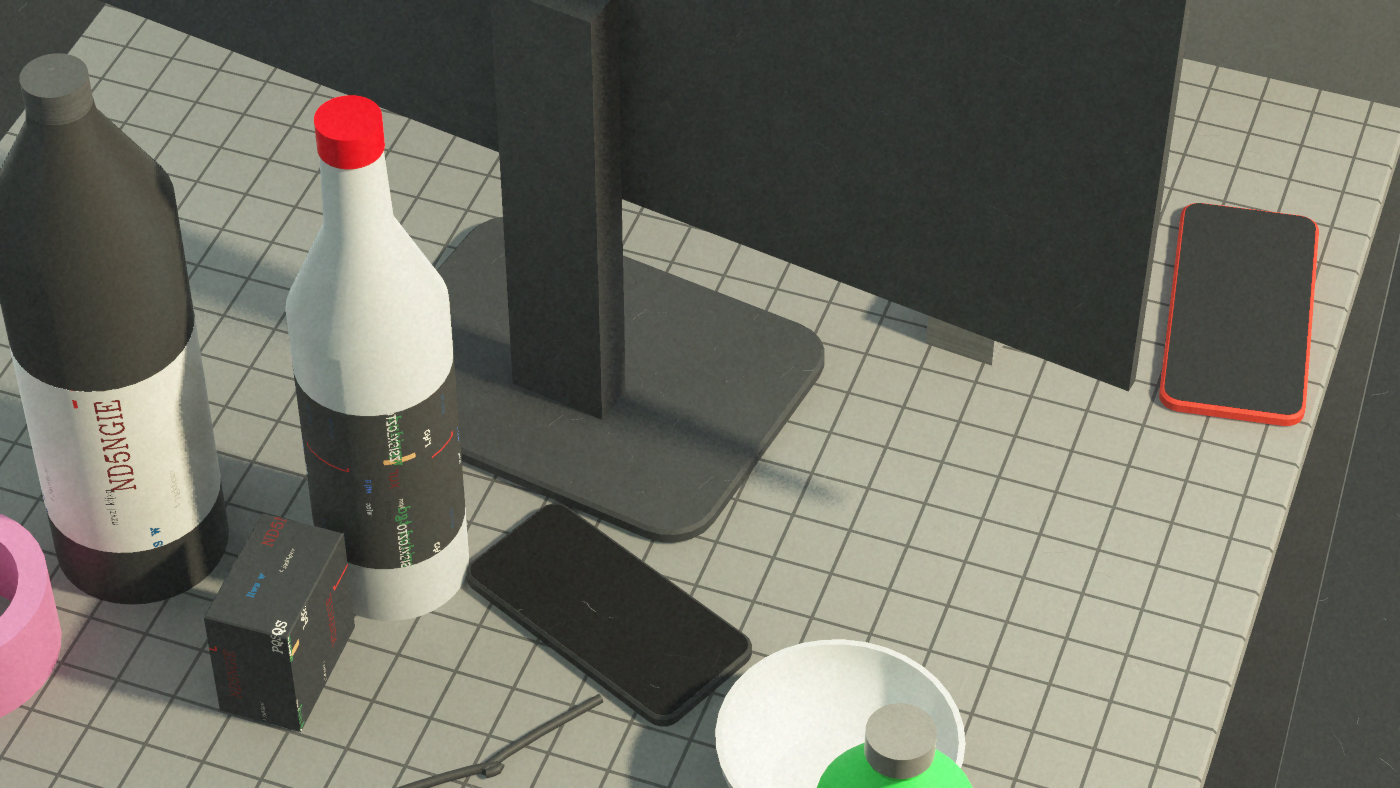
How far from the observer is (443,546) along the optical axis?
155.1 centimetres

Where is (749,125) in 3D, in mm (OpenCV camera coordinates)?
(23, -127, 1491)

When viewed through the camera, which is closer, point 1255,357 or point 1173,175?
point 1255,357

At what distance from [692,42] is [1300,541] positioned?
0.814 m

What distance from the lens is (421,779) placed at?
4.923 feet

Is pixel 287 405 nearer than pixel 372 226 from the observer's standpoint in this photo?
No

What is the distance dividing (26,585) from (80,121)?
0.258 metres

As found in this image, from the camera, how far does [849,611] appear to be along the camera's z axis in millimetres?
1578

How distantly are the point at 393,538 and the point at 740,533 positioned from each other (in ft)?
0.623

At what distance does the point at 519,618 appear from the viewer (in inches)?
61.65

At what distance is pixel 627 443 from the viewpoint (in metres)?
1.643

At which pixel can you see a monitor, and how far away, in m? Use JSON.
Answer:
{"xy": [768, 151], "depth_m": 1.496}

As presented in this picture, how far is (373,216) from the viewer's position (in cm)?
140.6

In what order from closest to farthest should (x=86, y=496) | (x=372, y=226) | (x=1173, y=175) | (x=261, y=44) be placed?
(x=372, y=226) < (x=86, y=496) < (x=261, y=44) < (x=1173, y=175)

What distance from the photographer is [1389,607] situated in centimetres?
268.4

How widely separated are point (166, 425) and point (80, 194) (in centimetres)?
14.6

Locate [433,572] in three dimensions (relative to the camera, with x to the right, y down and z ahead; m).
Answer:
(-0.132, 0.088, 1.558)

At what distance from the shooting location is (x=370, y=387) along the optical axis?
1.450m
